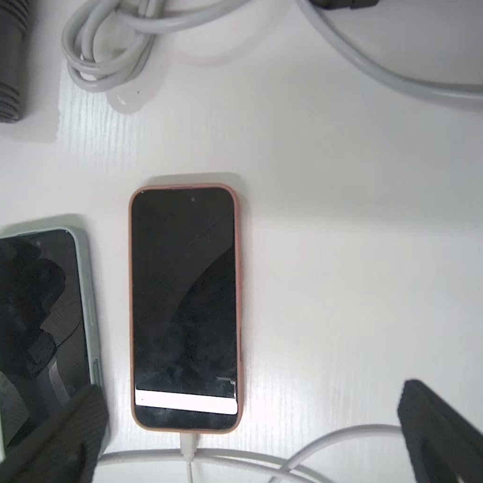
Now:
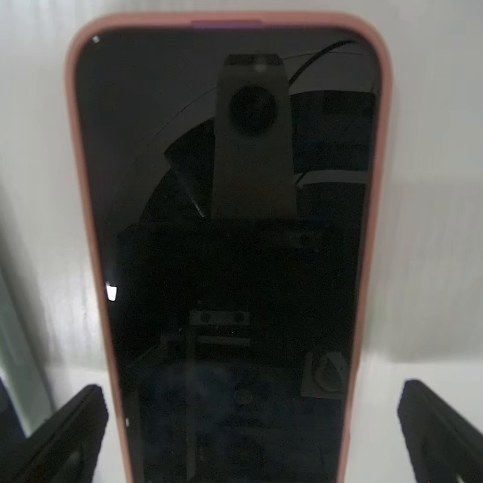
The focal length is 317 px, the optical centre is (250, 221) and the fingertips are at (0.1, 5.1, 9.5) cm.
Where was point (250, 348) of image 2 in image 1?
[191, 314]
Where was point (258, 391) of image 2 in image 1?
[195, 340]
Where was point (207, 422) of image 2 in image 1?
[172, 358]
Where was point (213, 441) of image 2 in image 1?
[174, 372]
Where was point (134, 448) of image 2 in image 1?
[136, 380]
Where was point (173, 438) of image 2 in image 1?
[155, 368]
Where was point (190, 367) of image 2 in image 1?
[165, 325]
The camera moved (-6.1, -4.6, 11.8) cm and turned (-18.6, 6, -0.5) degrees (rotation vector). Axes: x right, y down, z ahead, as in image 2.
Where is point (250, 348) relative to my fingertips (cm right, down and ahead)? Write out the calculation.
In image 1: (191, 314)
Lens distortion: small
Corrected for the turn = (191, 314) rotated by (18.6, -6, 0.5) degrees = (158, 209)
Parallax in y = 209 - 348 = -139 px
Pixels from centre = 209 - 221 = -12 px
Depth = (focal length * move down - pixels from centre * move ahead) / parallax = (317 * (-4.6) - (-12) * 11.8) / (-139) = (-1458.2 - (-141.6)) / (-139) = -1316.6 / (-139) = 9.5 cm
Right of the camera: about 0.0 cm
Down from the camera: about 3.6 cm
From the fingertips = (right, down, depth) - fingertips = (0.0, 3.6, 9.5) - (0.1, 5.1, 9.5) = (-0.1, -1.5, 0.0) cm
Between the fingers? maybe
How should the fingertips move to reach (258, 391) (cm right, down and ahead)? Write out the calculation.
In image 1: (195, 340)
Lens distortion: small
Corrected for the turn = (195, 340) rotated by (18.6, -6, 0.5) degrees = (164, 233)
Parallax in y = 233 - 391 = -158 px
Pixels from centre = 233 - 221 = 12 px
Depth = (focal length * move down - pixels from centre * move ahead) / parallax = (317 * (-4.6) - 12 * 11.8) / (-158) = (-1458.2 - 141.6) / (-158) = -1599.8 / (-158) = 10.1 cm
Right of the camera: about 0.3 cm
Down from the camera: about 5.1 cm
From the fingertips = (right, down, depth) - fingertips = (0.3, 5.1, 10.1) - (0.1, 5.1, 9.5) = (0.2, 0.0, 0.6) cm
Between the fingers? maybe
